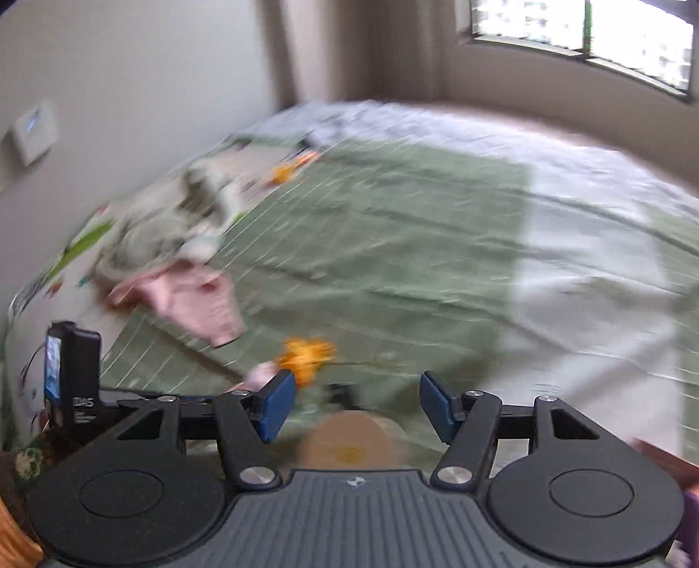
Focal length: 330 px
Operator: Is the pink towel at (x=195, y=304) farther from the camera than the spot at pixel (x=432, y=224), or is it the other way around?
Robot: The spot at pixel (x=432, y=224)
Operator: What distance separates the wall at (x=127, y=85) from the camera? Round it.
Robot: 81 centimetres
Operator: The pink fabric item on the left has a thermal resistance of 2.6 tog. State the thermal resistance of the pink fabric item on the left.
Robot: 2.6 tog
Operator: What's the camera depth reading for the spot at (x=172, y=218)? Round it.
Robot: 61 centimetres
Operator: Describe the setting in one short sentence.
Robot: It is an indoor room with a broad surface covered in green and white fabric, beside plain walls and a window.
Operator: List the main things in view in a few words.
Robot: Black gripper, green and white cloth, pink fabric item, grey soft item, orange item, round brown object, walls, window
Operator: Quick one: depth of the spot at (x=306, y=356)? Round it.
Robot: 37 centimetres
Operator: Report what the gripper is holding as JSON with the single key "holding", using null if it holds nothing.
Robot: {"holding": null}
